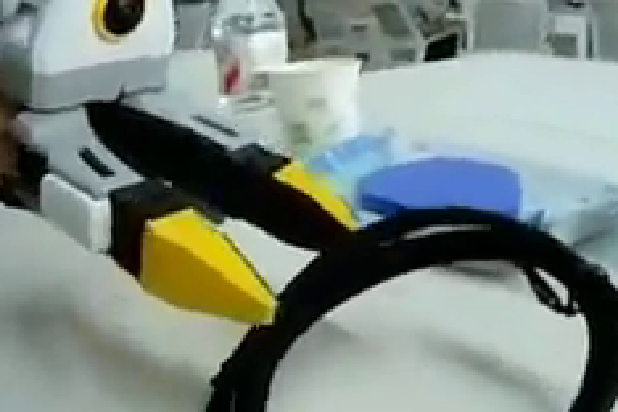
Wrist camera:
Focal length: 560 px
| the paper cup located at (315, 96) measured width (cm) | 6 |
